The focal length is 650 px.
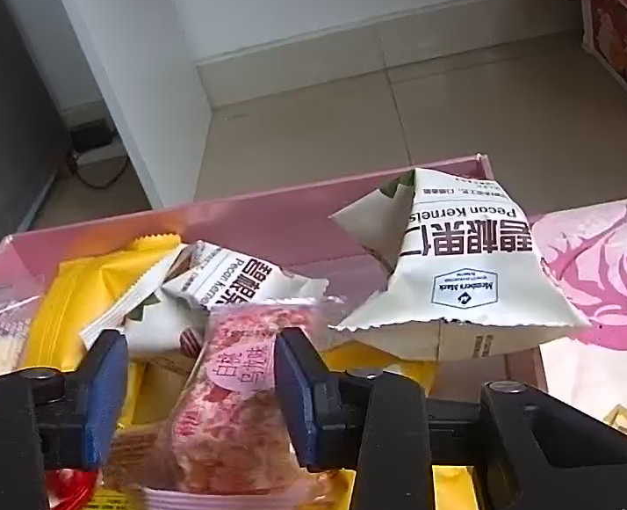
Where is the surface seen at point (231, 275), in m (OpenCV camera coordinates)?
(-0.032, 0.008, 0.252)

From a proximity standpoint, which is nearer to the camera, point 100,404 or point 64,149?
point 100,404

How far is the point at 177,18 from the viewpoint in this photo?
1.053m

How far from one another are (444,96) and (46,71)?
0.686 meters

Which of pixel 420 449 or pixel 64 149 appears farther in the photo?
pixel 64 149

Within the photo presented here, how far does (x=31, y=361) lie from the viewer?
0.253m

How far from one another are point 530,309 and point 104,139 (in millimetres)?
1054

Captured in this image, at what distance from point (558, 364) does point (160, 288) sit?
159 millimetres

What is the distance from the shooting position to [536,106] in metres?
0.960

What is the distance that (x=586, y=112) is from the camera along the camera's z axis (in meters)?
0.920

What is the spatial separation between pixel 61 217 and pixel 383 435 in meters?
0.989

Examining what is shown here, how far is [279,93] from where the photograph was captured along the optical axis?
3.811 ft

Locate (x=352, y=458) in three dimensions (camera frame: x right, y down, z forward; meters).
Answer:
(0.007, 0.032, 0.100)

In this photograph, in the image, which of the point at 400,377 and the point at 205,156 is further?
the point at 205,156

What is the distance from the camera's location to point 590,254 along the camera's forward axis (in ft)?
0.927

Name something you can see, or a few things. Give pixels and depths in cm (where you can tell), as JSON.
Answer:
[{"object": "pink cake packet", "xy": [236, 415]}, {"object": "white pecan packet", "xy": [456, 274], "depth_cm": 18.5}]

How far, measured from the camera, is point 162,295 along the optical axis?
247 mm

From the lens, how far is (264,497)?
0.155m
